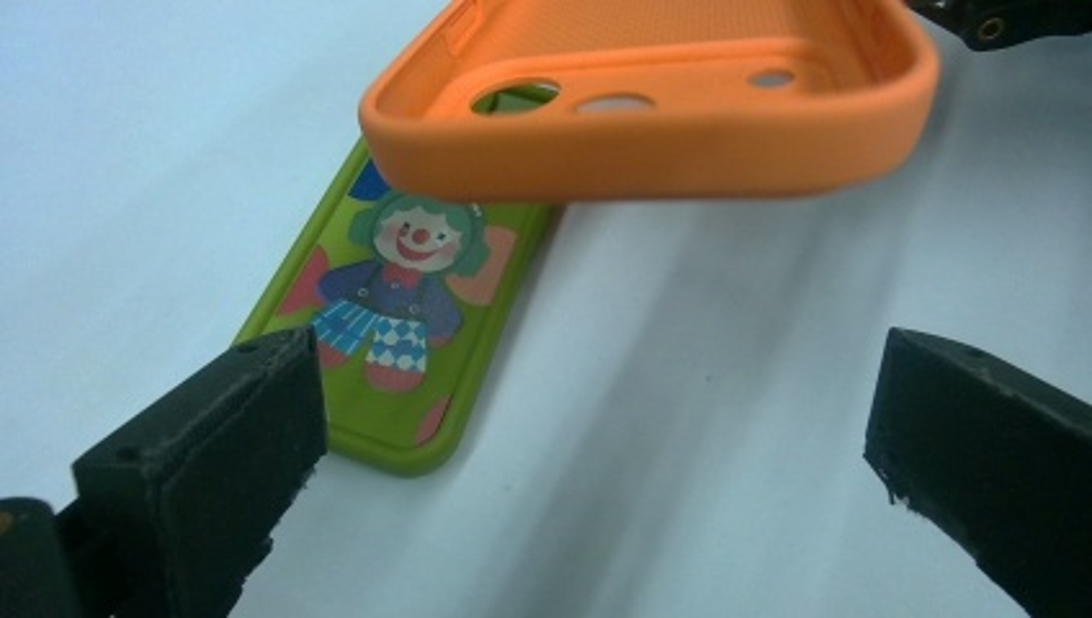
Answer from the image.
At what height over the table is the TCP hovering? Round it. 7 centimetres
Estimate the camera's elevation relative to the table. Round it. 17 centimetres
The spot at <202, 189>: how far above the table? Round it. 0 centimetres
